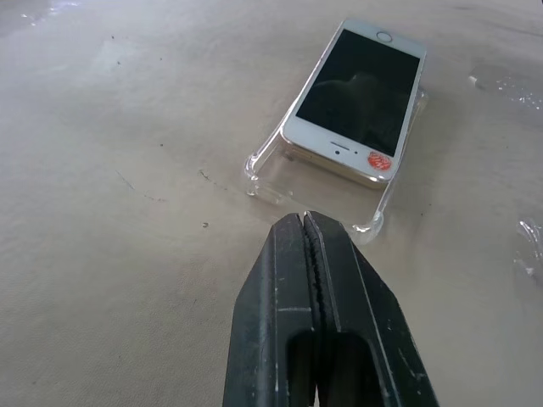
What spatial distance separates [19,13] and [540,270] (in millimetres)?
309

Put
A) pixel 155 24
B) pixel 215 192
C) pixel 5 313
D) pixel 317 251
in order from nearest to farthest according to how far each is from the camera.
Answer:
1. pixel 317 251
2. pixel 5 313
3. pixel 215 192
4. pixel 155 24

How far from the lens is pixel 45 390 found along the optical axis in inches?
3.65

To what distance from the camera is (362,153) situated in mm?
150

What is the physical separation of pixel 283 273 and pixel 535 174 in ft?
0.586

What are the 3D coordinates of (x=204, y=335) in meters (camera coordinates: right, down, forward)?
(-0.021, 0.042, 0.106)

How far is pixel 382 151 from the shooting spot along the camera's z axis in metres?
0.152

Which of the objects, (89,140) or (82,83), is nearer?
(89,140)

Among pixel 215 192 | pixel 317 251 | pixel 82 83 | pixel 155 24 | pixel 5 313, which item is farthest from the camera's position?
pixel 155 24

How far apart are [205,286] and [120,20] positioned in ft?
0.620

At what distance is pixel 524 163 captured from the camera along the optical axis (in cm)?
18.0

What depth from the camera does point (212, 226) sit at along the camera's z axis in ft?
0.429

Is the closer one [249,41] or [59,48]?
[59,48]

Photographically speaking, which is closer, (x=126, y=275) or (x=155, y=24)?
(x=126, y=275)

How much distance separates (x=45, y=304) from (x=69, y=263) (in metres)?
0.015

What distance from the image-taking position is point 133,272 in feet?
0.379

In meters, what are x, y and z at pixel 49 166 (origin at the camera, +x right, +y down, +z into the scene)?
(-0.093, -0.016, 0.138)

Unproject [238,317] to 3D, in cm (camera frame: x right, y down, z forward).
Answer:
(-0.6, 2.2, 6.4)

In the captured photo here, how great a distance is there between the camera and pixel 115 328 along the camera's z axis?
10.4cm

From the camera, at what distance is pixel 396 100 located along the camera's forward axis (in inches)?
6.83

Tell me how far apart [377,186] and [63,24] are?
20.8 centimetres

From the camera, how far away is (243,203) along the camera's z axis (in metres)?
0.140

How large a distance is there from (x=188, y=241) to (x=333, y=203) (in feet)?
0.207
